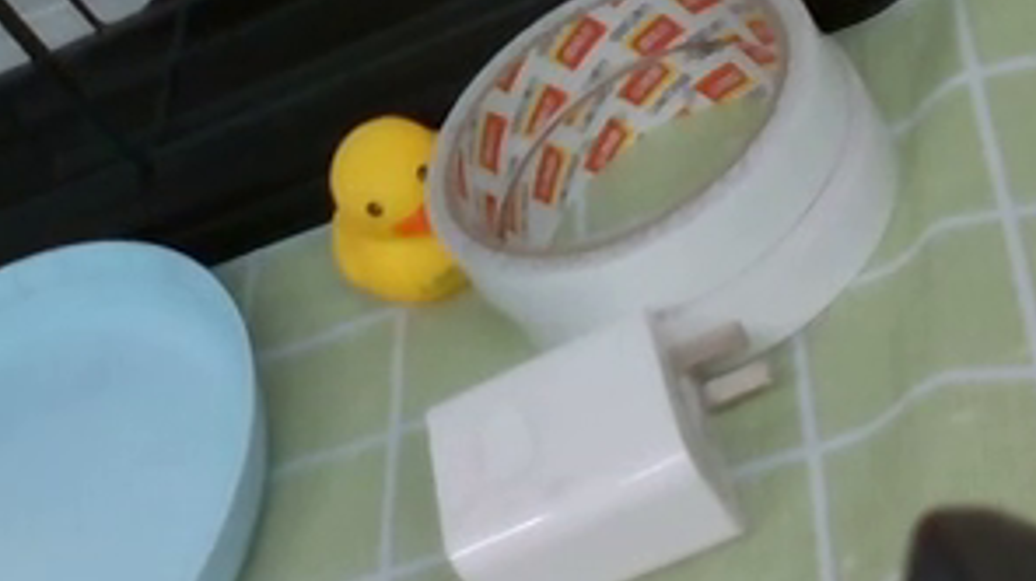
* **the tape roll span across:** 9.4 cm
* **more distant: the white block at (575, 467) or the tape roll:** the tape roll
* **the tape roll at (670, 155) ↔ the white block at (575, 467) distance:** 11.7 cm
